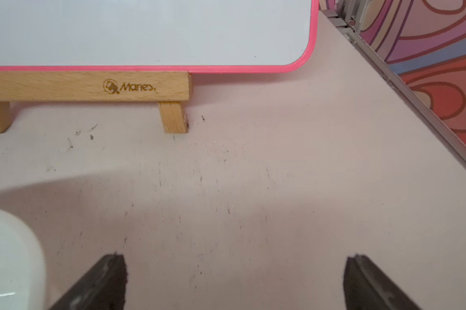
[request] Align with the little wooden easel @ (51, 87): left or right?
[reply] left
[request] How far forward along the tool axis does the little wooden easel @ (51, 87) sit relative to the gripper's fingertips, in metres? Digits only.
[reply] 0.118
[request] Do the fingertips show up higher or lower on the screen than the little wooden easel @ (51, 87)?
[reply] lower
